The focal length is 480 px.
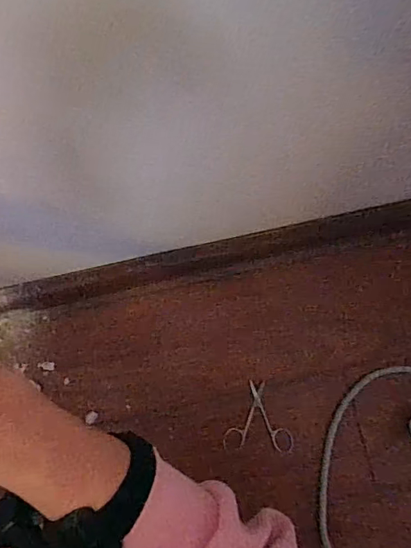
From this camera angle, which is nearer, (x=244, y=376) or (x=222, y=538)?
(x=222, y=538)

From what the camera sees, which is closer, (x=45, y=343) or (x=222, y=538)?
(x=222, y=538)

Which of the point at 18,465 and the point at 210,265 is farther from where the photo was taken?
the point at 210,265

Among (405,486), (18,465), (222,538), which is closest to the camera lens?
(18,465)

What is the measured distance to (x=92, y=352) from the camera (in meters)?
0.51

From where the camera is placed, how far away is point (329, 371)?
0.50 m

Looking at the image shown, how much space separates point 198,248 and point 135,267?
0.229ft

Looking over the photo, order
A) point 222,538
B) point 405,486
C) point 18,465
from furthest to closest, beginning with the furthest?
point 405,486
point 222,538
point 18,465

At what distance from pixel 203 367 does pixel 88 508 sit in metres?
0.28

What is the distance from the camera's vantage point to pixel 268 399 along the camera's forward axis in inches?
20.06

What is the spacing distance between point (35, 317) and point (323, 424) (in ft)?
1.06

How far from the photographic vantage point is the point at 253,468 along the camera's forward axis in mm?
491

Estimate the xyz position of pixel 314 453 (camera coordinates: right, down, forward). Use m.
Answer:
(0.111, 0.184, 0.487)

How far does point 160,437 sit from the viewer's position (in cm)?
50.9

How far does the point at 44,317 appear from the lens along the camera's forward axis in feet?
1.67

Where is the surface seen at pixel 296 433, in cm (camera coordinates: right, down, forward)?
(9.4, 16.4, 49.2)

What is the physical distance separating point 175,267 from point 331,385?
0.20 m

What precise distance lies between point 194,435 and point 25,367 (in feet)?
0.64

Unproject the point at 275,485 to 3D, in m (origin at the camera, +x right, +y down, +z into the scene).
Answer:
(0.071, 0.215, 0.485)

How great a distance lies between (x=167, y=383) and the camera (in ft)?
1.70

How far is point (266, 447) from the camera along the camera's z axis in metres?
0.49

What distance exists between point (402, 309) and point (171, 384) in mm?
248

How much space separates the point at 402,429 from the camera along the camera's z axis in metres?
0.48
